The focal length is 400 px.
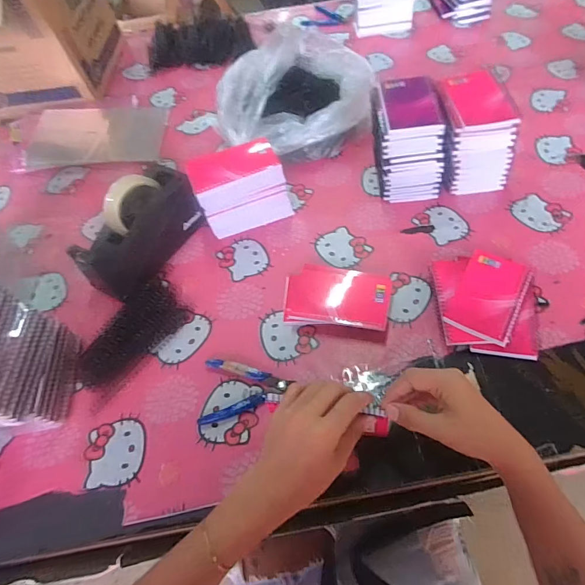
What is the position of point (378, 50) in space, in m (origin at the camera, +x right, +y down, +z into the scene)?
(0.218, -0.599, 0.993)

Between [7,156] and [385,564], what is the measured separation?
1.006 metres

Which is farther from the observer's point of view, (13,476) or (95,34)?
(95,34)

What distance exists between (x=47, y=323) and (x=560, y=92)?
3.222 feet

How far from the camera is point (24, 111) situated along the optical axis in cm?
103.0

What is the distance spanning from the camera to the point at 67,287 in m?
0.700

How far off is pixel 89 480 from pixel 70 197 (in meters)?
0.549

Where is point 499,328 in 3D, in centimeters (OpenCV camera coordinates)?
(26.6, 4.6, 48.9)

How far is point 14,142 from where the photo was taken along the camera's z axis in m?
0.901

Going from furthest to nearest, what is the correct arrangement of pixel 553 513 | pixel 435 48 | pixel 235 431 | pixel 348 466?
pixel 435 48 → pixel 235 431 → pixel 348 466 → pixel 553 513

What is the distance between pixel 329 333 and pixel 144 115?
0.807 m

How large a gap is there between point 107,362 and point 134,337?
0.046 metres

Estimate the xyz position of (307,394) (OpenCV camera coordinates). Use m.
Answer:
(0.017, 0.101, 0.397)

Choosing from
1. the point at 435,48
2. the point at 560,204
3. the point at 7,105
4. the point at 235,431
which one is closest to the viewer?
the point at 235,431

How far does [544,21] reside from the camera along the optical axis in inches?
37.37

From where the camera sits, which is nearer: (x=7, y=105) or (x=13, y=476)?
(x=13, y=476)

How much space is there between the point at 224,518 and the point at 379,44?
1066mm

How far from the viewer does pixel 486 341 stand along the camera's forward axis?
0.489 meters

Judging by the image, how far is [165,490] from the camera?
0.483 m

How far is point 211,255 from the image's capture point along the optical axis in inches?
26.59

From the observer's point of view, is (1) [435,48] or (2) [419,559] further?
(1) [435,48]

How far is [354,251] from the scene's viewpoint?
0.627 m

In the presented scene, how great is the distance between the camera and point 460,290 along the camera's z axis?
0.531 m
